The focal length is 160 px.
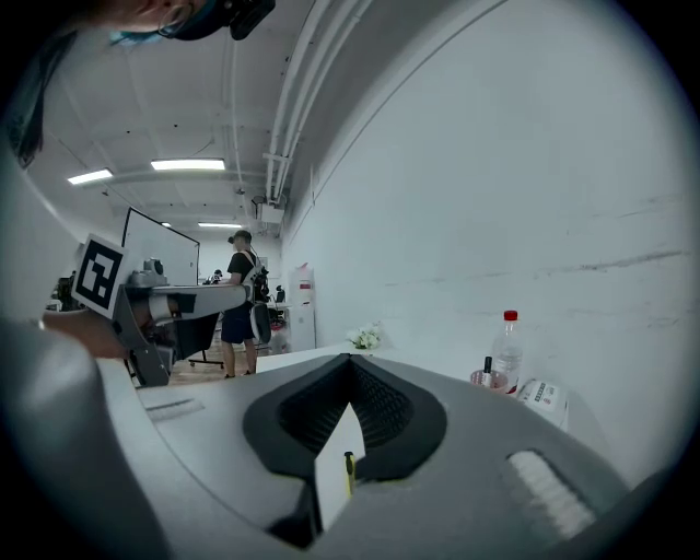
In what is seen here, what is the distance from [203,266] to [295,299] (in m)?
4.263

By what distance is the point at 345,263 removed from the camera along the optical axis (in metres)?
1.160

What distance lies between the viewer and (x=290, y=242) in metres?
3.224

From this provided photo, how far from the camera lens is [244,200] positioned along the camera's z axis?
2758 mm

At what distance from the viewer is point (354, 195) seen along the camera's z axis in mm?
1028

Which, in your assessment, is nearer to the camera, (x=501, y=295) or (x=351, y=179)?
(x=501, y=295)

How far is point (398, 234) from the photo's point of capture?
0.707 metres

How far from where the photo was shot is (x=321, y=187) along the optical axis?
1.612 metres

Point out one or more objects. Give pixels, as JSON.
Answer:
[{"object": "knife", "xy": [349, 468]}]

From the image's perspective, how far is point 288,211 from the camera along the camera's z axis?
11.289ft

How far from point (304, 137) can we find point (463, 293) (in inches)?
112.70

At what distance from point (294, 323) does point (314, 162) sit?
202.2 cm

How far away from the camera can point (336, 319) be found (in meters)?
1.279

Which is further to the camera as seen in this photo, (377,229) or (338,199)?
(338,199)

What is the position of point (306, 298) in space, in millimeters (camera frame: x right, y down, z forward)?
(-489, 239, 1758)

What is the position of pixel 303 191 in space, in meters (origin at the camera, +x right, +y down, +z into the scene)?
(-0.727, -1.278, 2.289)

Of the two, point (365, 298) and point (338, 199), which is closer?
point (365, 298)

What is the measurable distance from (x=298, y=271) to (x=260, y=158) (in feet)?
7.892
